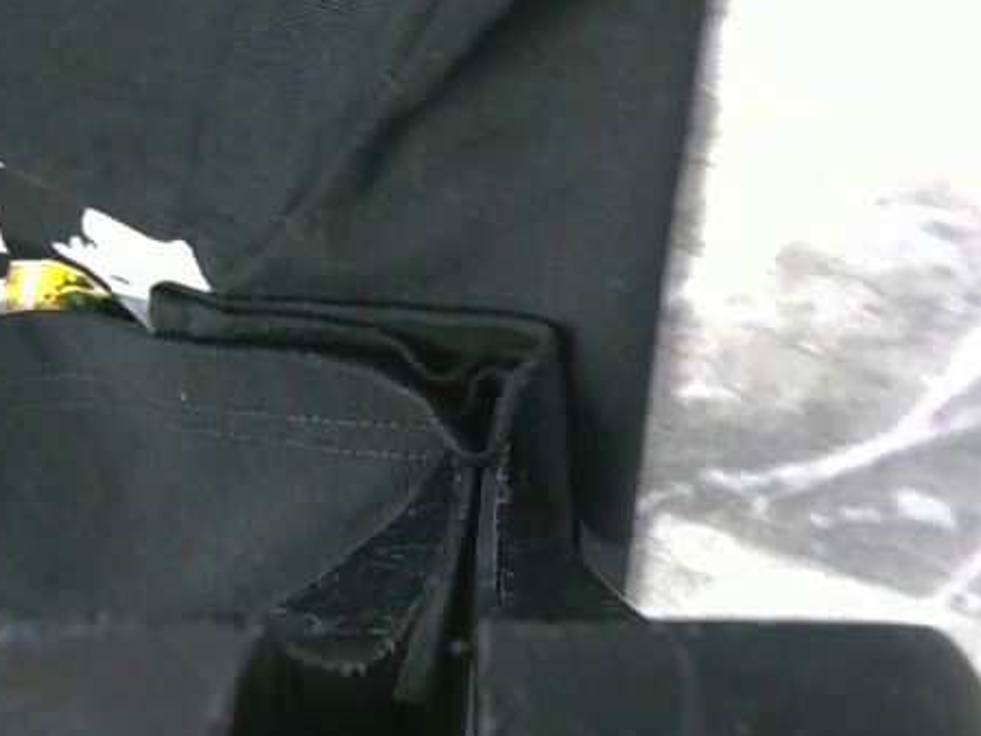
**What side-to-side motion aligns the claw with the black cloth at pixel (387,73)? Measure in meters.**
left: 0.012 m

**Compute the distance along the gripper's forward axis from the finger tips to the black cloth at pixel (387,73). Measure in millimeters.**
25 mm

